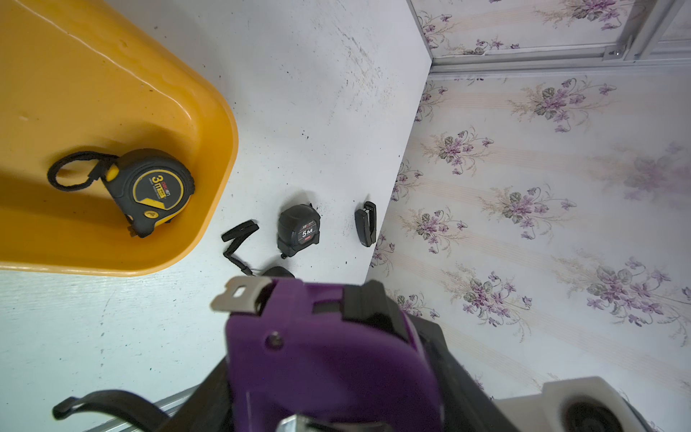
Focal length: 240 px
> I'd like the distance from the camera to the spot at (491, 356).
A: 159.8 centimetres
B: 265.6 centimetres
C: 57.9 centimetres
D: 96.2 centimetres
C
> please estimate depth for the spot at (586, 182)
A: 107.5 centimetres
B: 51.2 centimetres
B
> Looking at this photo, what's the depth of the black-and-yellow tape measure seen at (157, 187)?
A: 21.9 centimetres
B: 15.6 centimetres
A
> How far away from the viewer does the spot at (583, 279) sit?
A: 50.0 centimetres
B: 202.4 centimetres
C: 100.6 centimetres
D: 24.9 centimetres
A
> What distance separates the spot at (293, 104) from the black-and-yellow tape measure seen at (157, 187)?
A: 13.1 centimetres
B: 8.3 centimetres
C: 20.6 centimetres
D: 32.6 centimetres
C
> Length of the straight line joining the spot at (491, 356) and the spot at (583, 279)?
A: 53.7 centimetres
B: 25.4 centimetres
B
